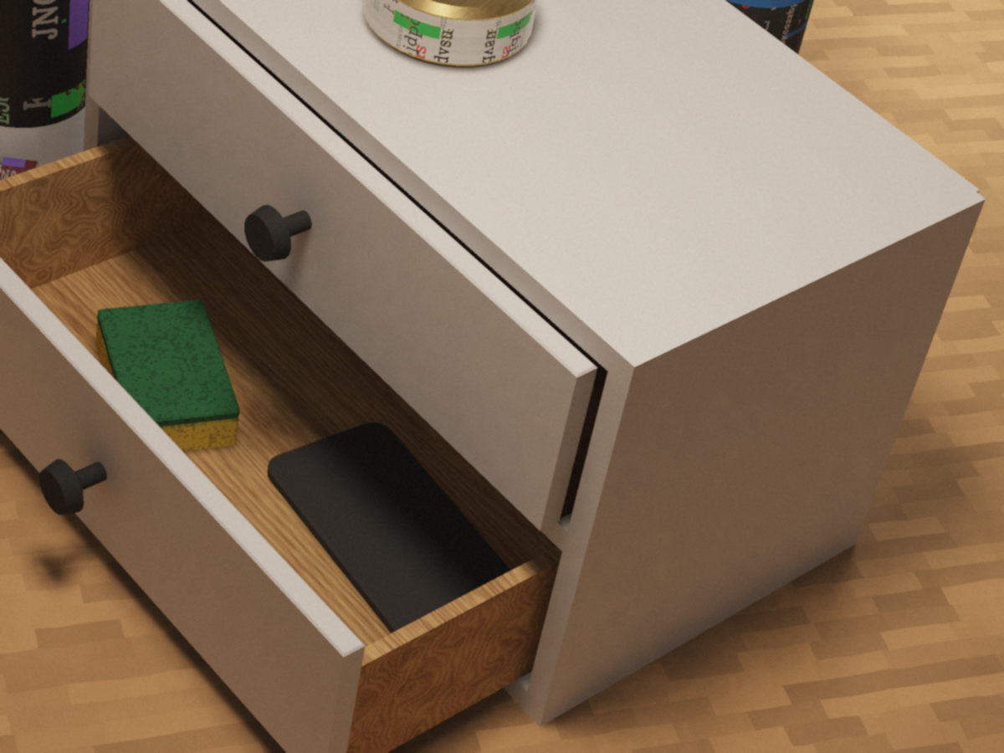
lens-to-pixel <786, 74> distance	1.168 m.
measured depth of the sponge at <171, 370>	1.231 m.
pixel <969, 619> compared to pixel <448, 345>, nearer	Pixel <448, 345>.
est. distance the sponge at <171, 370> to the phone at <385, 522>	0.142 m.
